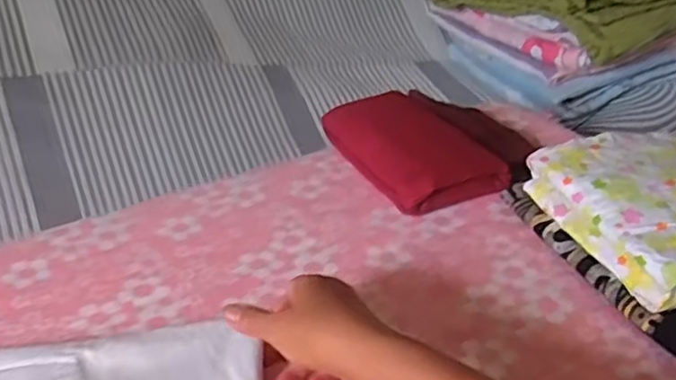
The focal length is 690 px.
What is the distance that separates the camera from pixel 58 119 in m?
1.185

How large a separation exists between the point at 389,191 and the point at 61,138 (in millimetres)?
680

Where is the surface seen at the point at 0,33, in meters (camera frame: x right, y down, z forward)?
(-0.586, -0.271, 1.248)

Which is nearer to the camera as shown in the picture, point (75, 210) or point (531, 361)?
point (531, 361)

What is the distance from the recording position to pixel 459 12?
4.558 feet

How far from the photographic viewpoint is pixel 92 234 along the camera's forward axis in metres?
0.721

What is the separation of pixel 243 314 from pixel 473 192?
0.321 m

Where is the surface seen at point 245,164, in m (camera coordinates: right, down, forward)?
(-0.164, -0.044, 1.244)

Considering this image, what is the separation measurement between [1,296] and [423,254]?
0.390 m

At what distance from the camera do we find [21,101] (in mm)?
1170

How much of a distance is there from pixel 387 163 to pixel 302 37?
2.703 ft

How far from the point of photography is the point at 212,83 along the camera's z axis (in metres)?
1.306

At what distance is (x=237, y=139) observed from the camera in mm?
1264

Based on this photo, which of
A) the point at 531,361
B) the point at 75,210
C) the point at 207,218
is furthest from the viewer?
the point at 75,210

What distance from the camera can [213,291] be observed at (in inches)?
24.69

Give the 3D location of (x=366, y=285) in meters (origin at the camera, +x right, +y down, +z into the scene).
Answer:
(0.027, 0.087, 0.625)

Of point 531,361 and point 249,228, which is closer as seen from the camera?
point 531,361

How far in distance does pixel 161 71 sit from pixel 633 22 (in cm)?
82.5

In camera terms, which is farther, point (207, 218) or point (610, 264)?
point (207, 218)

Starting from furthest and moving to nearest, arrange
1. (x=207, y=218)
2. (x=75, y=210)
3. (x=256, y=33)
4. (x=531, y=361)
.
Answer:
(x=256, y=33)
(x=75, y=210)
(x=207, y=218)
(x=531, y=361)

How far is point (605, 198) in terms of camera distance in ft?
1.910

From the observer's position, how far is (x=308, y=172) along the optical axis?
2.666ft

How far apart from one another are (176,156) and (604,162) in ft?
2.622
